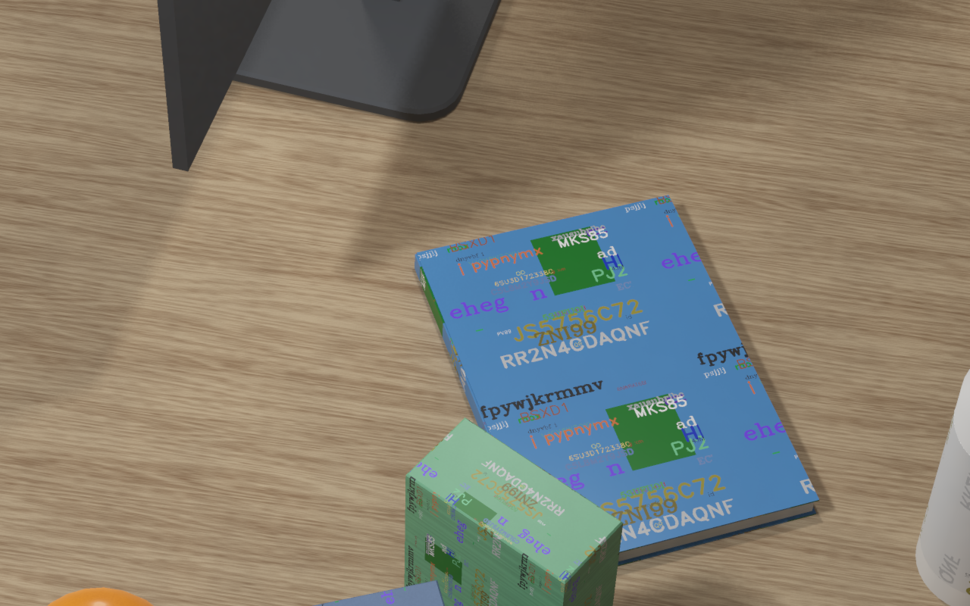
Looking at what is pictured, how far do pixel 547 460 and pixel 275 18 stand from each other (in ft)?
1.15

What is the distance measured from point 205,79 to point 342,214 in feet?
0.62

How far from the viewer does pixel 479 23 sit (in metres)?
1.52

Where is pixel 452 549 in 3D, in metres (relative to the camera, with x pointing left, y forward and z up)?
(0.014, 1.122, -0.106)

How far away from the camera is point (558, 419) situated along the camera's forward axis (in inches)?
52.47

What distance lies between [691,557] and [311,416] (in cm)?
21.0

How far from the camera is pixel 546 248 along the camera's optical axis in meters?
1.41

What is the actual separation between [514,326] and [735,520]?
16.3cm

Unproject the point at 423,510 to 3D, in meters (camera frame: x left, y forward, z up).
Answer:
(0.026, 1.117, -0.089)

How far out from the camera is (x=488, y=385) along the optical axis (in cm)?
134.5

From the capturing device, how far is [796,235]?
4.705ft

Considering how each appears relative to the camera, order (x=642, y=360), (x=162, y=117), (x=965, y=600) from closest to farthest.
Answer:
(x=965, y=600)
(x=642, y=360)
(x=162, y=117)

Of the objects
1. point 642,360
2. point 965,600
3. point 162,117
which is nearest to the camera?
point 965,600

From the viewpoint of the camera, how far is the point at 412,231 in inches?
56.20

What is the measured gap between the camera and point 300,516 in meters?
1.31

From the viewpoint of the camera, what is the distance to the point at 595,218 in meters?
1.42

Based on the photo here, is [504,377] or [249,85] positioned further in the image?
[249,85]

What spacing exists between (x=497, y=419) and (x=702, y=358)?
0.377 feet

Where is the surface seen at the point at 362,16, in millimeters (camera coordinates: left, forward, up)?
(71, 1518, 167)

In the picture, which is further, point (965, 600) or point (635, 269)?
point (635, 269)

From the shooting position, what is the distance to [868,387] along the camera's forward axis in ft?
4.49

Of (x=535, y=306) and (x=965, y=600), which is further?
(x=535, y=306)

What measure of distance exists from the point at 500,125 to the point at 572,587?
451 mm
